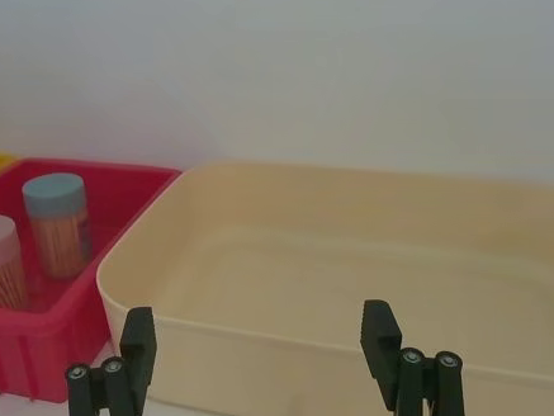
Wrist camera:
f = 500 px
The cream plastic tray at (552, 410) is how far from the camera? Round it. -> About 10 in.
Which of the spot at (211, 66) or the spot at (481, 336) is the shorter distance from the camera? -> The spot at (481, 336).
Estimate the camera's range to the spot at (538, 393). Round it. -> About 10 in.
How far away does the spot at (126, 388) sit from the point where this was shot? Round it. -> About 5 in.
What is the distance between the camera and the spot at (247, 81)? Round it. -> About 18 in.
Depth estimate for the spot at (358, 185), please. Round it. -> About 19 in.
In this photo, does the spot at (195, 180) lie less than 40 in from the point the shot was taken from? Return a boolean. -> True
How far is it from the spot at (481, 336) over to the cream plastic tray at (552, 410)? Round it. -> About 6 in.
